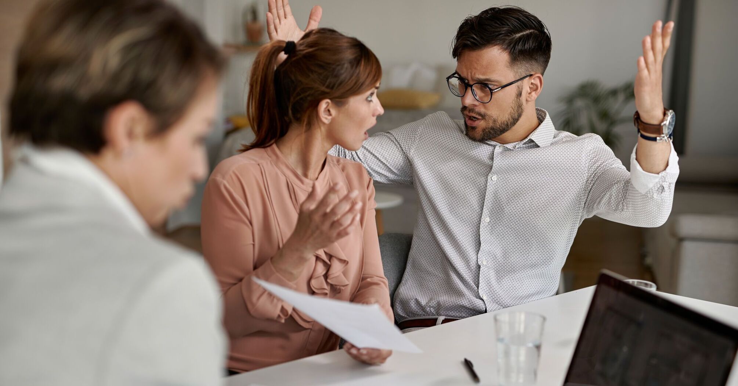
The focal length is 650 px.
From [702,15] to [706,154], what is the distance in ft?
3.71

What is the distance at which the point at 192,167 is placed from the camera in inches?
25.6

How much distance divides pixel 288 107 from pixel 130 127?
2.50 ft

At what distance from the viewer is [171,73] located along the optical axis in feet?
1.93

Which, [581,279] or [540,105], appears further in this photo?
[540,105]

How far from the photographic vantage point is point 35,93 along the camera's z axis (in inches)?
22.8

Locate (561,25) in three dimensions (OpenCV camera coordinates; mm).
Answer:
(1617, -1398, 5438)

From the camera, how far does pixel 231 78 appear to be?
18.5ft

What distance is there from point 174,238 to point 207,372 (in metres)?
4.33

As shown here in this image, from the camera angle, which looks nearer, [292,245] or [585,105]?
[292,245]

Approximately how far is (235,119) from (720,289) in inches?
147

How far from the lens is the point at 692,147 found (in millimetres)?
5414

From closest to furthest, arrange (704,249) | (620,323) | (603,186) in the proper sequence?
(620,323)
(603,186)
(704,249)

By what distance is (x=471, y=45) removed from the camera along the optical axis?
1.75m

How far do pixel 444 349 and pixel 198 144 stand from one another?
620 mm

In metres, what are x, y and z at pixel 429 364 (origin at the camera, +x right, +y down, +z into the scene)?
(0.10, 0.27, 1.04)

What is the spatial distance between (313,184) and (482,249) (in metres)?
0.58

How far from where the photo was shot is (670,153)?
144 cm

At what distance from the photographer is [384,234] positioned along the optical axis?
1.86 m

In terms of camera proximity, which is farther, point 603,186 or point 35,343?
point 603,186

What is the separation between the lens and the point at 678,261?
2.91 metres

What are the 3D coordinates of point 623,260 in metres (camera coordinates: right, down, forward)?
(1.64, 0.43, 4.18)

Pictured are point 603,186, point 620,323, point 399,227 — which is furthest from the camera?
point 399,227
